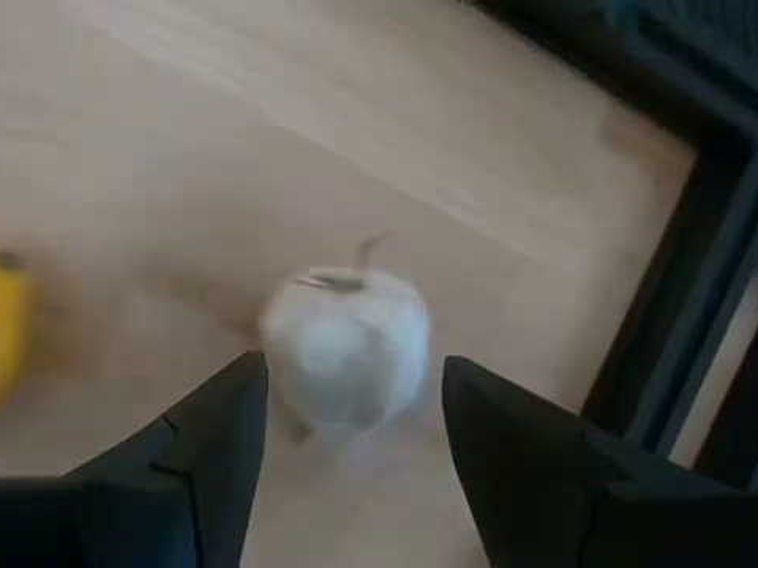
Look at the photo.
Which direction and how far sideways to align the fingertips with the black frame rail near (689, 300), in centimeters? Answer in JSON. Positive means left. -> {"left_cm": -10.7}
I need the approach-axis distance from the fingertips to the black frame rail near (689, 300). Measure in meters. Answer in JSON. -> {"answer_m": 0.052}
